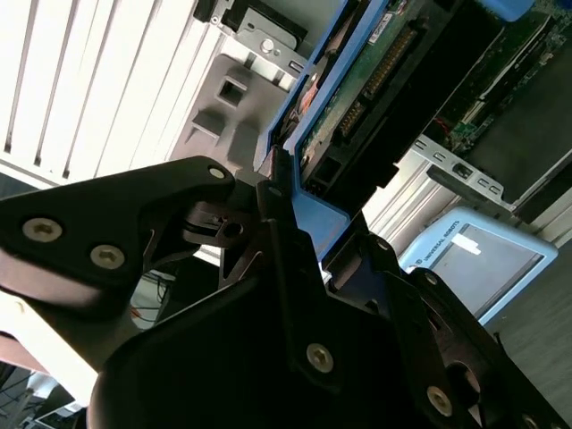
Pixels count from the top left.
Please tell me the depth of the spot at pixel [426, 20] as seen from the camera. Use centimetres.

10.7 cm.

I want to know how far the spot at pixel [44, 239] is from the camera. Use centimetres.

6.4 cm.

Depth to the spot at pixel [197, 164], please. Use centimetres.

10.8 cm.

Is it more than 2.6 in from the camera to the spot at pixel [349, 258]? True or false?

True.

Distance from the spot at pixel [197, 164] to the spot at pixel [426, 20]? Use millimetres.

83 mm.

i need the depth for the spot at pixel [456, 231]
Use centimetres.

51.6 cm.

